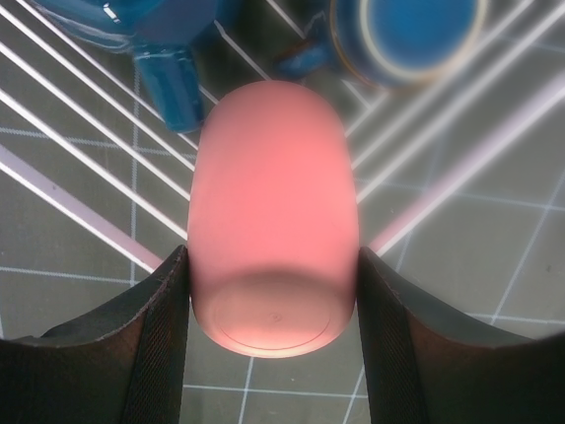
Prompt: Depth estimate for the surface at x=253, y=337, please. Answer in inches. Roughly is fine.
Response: 5 inches

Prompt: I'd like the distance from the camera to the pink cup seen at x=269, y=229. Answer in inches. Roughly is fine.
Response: 5 inches

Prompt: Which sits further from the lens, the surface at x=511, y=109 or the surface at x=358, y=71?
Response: the surface at x=511, y=109

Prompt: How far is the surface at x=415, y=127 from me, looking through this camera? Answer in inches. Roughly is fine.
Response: 10 inches

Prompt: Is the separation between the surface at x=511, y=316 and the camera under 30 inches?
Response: yep

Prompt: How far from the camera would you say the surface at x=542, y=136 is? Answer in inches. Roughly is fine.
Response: 11 inches

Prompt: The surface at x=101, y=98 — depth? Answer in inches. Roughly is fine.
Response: 10 inches

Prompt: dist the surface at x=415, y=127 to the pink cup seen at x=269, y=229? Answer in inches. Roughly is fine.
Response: 7 inches

